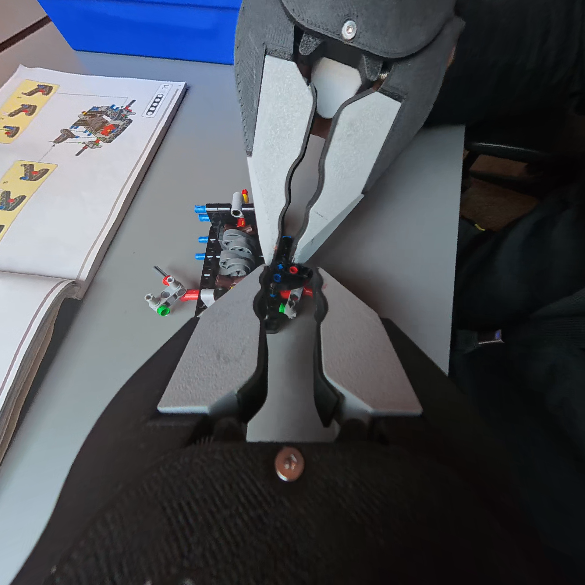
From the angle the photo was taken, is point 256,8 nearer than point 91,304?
Yes

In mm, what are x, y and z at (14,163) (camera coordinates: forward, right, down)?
(226, -256, -118)

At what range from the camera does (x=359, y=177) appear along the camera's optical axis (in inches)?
4.89

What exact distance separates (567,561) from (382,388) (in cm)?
21.1

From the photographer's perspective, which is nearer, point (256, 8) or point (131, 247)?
point (256, 8)

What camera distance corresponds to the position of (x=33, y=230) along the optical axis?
7.70 inches

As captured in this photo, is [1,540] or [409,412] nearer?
[409,412]

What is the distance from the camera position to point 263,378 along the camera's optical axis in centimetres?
7.5

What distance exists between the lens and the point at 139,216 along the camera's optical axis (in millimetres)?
209

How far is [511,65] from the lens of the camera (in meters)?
0.208

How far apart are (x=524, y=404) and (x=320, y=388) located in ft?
0.520

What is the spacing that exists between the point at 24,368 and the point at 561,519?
32.6 cm

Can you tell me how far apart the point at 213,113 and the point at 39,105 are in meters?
0.185

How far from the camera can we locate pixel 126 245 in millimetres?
197

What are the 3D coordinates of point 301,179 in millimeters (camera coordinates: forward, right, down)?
(228, 9, -105)

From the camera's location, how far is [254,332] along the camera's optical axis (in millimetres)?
87

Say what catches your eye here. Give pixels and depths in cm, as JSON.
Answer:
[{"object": "desk", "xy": [395, 253], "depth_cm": 19.5}]

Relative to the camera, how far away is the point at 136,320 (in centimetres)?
17.1
